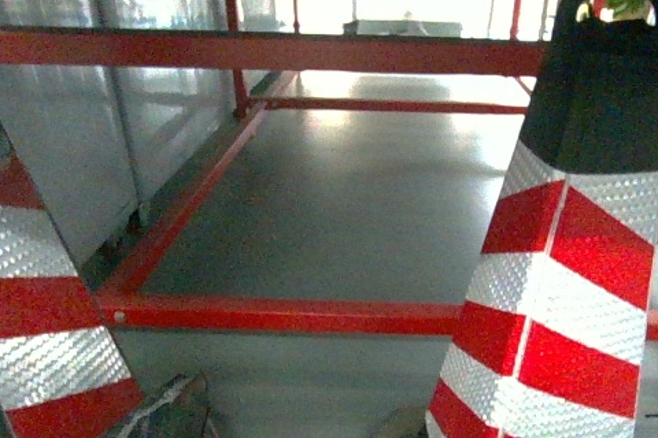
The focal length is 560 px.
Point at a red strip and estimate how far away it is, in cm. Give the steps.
Position in the image: (596, 247)
Edges: (590, 280), (622, 224)
Size in the image = sqrt((622 - 590)^2 + (280 - 224)^2) = 64 px
Real size: about 5.6 cm
Depth = focal length * real size / size in the image = 560 * 5.6 / 64 = 49.0 cm
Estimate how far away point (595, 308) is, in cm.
51.0
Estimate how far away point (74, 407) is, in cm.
55.4
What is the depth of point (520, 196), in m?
0.513
